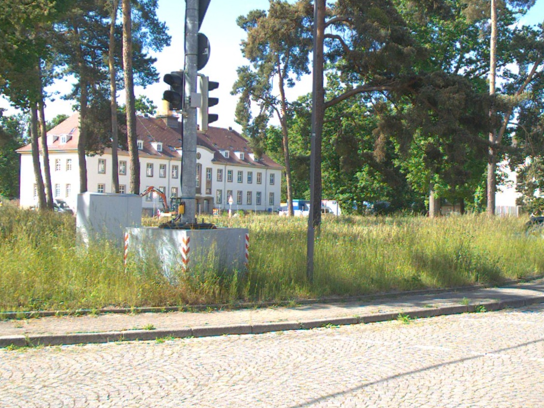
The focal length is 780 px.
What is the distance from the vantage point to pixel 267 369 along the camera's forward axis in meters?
7.50

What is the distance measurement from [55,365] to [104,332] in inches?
76.0

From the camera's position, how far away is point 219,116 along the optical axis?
513 inches

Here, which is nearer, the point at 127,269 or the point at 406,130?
the point at 127,269

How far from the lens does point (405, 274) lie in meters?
14.2

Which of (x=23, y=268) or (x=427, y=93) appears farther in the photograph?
(x=427, y=93)

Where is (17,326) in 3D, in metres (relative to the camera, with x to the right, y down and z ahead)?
(-3.19, 1.47, 10.07)

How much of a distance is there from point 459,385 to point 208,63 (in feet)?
24.9

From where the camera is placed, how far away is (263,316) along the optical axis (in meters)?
10.8

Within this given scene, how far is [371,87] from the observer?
30905 mm

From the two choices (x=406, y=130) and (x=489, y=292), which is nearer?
(x=489, y=292)

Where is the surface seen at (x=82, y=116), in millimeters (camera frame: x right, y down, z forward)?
(-14488, -6393, 61137)

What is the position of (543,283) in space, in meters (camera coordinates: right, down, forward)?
(5.74, 1.61, 16.01)

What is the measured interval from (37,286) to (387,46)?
19678 millimetres

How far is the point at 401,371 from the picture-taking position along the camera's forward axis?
24.0 ft

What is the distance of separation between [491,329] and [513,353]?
73.7 inches

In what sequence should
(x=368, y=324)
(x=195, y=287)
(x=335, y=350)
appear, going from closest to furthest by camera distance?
(x=335, y=350)
(x=368, y=324)
(x=195, y=287)

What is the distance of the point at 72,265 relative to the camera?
12.1 metres

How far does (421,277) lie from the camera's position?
1418 centimetres

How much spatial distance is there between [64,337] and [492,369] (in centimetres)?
500

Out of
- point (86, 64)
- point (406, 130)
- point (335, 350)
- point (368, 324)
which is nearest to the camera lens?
point (335, 350)

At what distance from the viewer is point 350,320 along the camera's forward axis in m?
11.0

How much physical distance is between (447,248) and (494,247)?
2.50 metres
